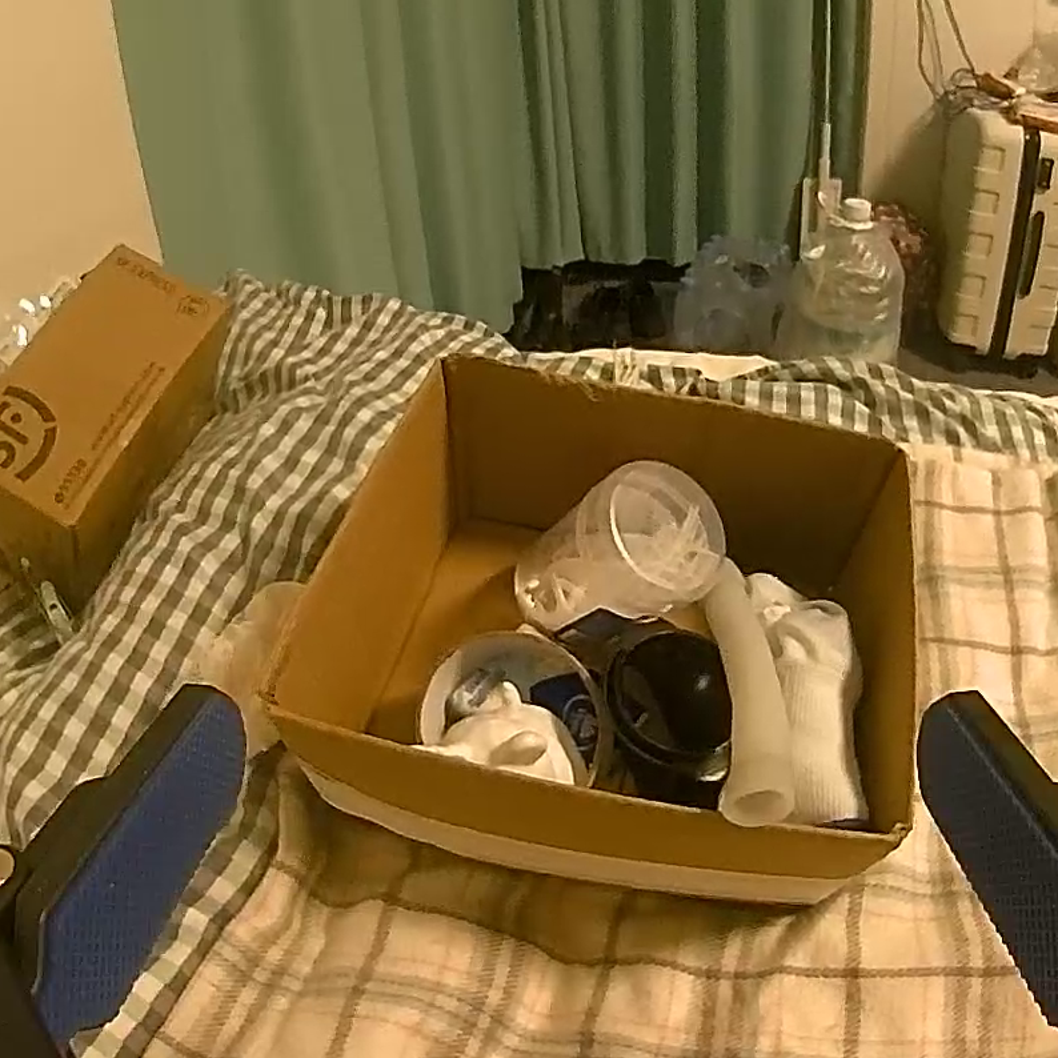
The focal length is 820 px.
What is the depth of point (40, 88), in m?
0.52
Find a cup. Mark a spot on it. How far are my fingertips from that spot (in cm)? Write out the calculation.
Where the fingertips would meet: pixel (578, 673), depth ≈ 13.1 cm
Cup: pixel (632, 544), depth ≈ 32.6 cm
Forward = object depth - fingertip depth = 32.6 - 13.1 = 19.5 cm
Right of the fingertips ≈ 2.1 cm
Down from the fingertips ≈ -0.1 cm
Distance = √(forward² + right² + down²) = √(19.5² + 2.1² + (-0.1)²) = 19.6 cm
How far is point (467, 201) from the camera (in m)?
1.77
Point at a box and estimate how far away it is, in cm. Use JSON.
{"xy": [598, 604], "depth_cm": 33.8}
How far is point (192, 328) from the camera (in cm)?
49.6
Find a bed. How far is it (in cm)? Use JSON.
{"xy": [612, 1044], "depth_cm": 24.9}
